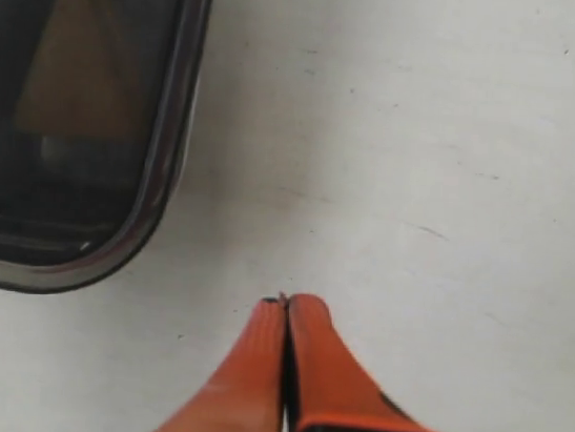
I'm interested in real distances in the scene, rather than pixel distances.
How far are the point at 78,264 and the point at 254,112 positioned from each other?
10.5 centimetres

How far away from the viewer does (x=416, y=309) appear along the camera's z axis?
256 mm

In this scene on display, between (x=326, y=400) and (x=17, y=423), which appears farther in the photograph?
(x=17, y=423)

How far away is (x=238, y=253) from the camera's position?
25.0cm

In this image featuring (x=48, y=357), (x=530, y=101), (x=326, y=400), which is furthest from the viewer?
(x=48, y=357)

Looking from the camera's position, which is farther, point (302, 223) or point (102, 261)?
point (302, 223)

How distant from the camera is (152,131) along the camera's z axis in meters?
0.18

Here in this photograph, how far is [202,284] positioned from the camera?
9.95 inches

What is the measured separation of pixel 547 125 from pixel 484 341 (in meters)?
0.11

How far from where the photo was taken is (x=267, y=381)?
0.268 feet

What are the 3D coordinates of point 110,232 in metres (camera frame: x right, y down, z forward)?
(-0.062, 0.006, 0.183)

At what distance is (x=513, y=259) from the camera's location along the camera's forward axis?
0.25 m

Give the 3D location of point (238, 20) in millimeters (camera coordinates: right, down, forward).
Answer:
(-22, -88, 230)

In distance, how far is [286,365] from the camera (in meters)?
0.10

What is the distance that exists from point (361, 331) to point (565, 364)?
4.06 inches

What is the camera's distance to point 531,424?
0.880 ft

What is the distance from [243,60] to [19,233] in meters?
0.12

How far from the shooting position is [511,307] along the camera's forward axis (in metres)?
0.26

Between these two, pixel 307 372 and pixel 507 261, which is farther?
pixel 507 261

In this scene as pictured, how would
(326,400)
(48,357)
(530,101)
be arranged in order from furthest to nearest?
(48,357), (530,101), (326,400)

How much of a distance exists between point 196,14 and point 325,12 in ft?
0.27

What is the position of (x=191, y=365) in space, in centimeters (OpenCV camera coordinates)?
(-4.7, 7.4, 26.0)

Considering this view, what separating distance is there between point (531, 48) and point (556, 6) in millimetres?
21
